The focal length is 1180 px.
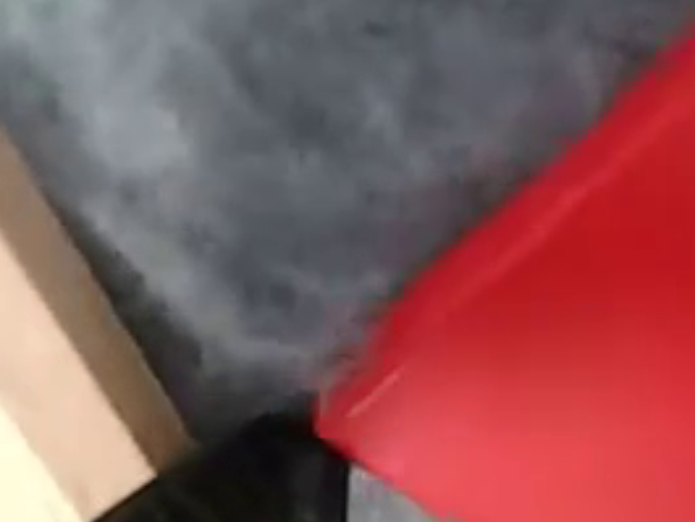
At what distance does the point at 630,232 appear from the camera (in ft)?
0.30

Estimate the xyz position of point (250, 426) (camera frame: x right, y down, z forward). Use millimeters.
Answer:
(-9, 15, 112)

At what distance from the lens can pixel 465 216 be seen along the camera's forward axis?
4.04 inches

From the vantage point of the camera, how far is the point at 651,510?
0.11 metres

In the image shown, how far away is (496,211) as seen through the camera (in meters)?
0.10

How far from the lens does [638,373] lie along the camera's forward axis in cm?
10.0

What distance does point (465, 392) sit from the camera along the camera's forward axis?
10.2 cm

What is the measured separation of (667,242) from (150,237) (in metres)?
0.04

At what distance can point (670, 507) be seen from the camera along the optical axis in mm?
107

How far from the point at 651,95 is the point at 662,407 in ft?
0.09

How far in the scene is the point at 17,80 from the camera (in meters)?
0.10

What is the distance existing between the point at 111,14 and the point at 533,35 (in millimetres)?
34

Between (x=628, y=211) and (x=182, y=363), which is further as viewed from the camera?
(x=182, y=363)

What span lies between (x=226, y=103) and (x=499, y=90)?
0.075 feet

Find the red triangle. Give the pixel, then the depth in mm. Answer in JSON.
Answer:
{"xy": [677, 360], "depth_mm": 99}

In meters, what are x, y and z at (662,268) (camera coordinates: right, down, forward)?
(0.026, 0.001, 0.095)
